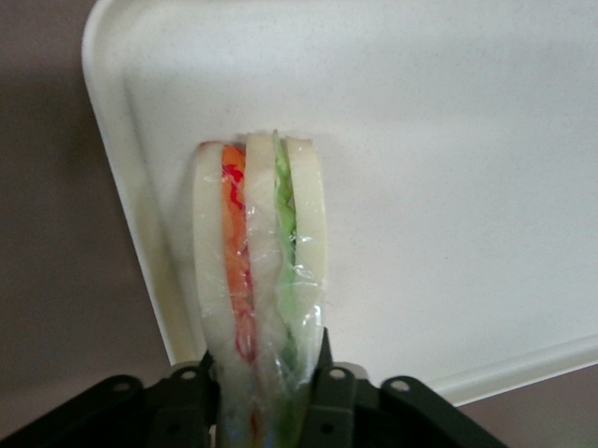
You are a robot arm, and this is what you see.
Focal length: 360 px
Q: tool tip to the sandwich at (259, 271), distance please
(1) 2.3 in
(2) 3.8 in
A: 1
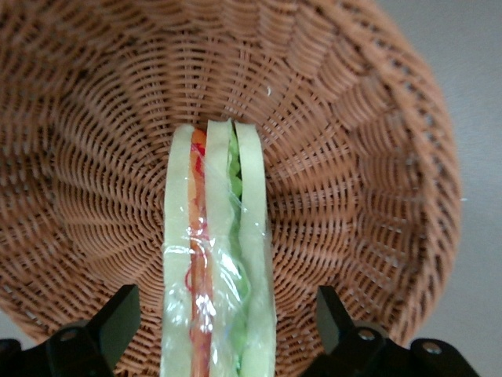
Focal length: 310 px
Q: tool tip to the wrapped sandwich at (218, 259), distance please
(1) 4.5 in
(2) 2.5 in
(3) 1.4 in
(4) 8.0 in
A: 3
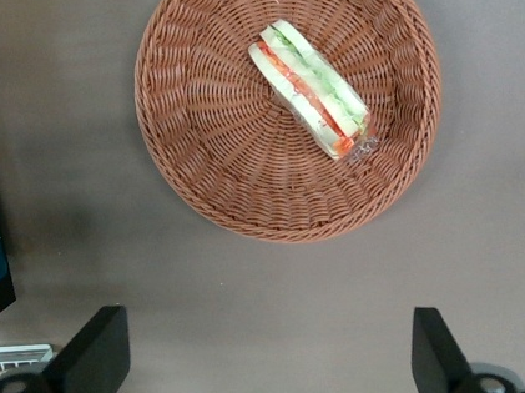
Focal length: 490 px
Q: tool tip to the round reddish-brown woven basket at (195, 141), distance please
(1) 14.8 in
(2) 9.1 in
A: 1
